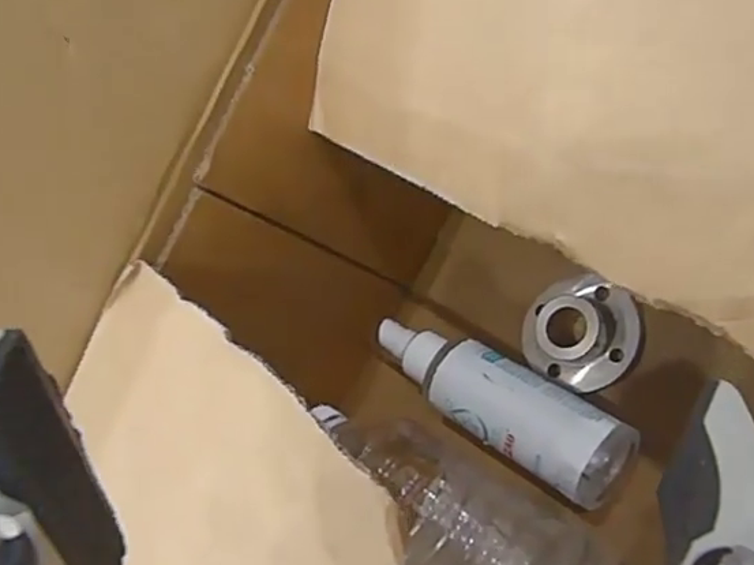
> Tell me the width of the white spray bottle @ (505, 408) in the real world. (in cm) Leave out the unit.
3.9
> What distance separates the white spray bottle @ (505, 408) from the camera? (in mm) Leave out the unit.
288
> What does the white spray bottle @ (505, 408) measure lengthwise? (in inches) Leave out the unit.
5.4
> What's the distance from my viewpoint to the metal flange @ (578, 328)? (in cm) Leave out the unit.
30.9
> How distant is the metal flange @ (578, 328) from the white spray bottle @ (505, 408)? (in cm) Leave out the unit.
5.7
